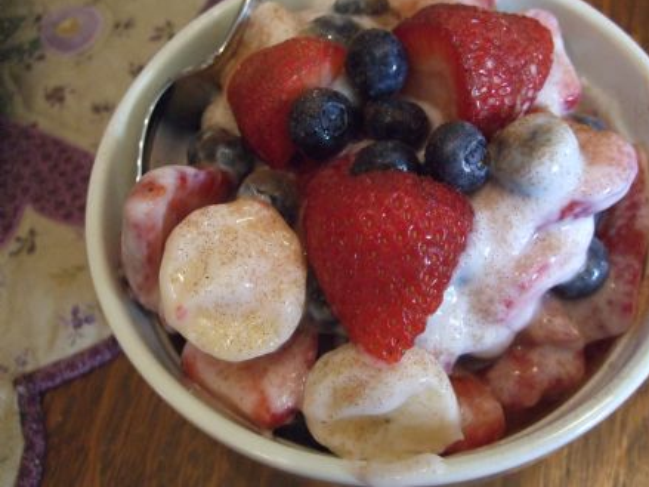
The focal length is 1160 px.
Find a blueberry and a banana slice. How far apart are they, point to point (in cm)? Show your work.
Blueberry: pixel (376, 64), depth ≈ 22.5 cm
Banana slice: pixel (234, 280), depth ≈ 21.2 cm
Gap in the image plane ≈ 4.9 cm
Depth gap = 22.5 - 21.2 = 1.3 cm
Straight-line distance = √(gap in the image plane² + depth gap²) = √(4.9² + 1.3²) = 5.1 cm
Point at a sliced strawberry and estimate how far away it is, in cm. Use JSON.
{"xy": [383, 250], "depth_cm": 20.5}
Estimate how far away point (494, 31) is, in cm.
22.8
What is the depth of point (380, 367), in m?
0.205
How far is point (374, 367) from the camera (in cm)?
20.6
